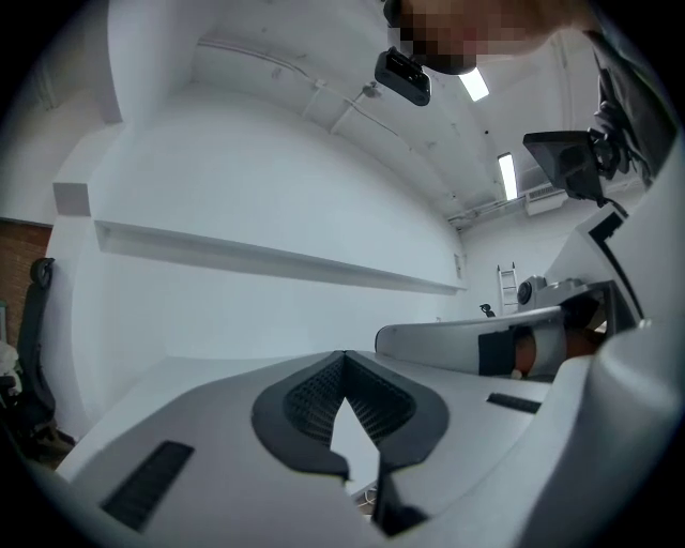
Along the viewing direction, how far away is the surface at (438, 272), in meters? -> 2.519
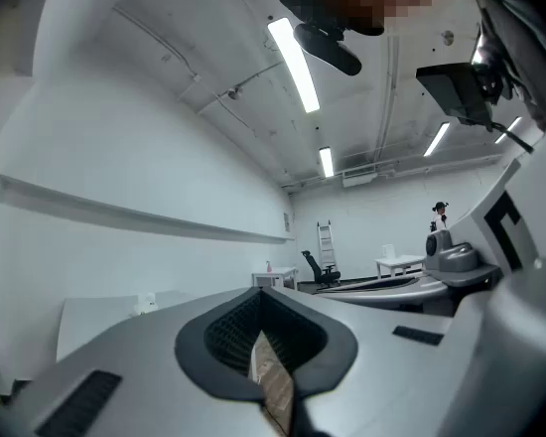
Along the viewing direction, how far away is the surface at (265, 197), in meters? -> 3.455
